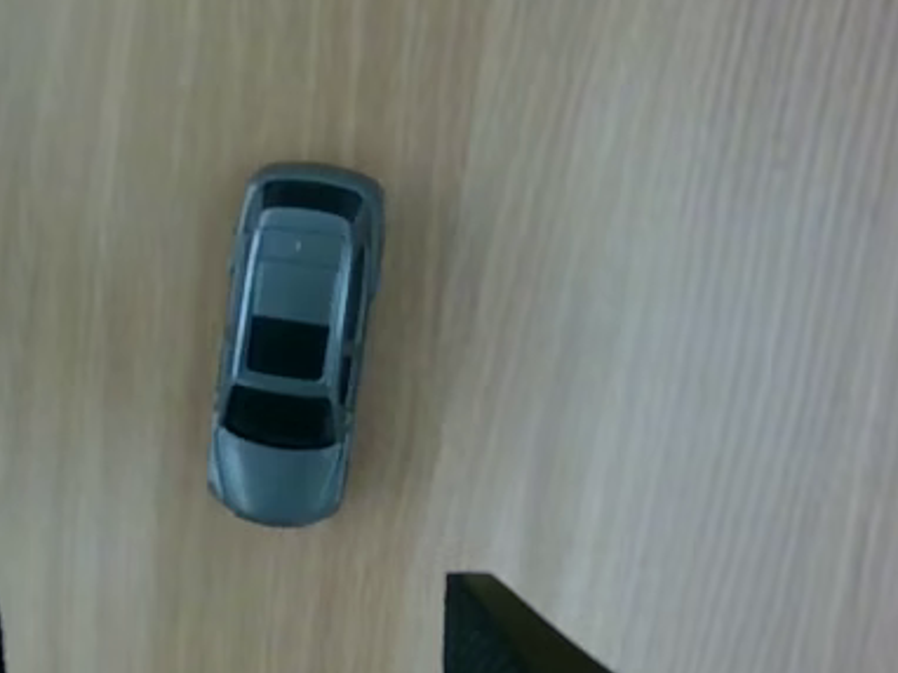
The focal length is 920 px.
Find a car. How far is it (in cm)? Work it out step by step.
Position in the image: (297, 344)
Edges: (277, 523), (315, 165)
Span in pixels = sqrt((315 - 277)^2 + (523 - 165)^2) = 360 px
Physical span: about 6.7 cm
Depth = focal length * physical span / span in pixels = 920 * 6.7 / 360 = 17.1 cm
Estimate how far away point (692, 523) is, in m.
0.187
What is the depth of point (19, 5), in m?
0.169
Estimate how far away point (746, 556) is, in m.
0.188
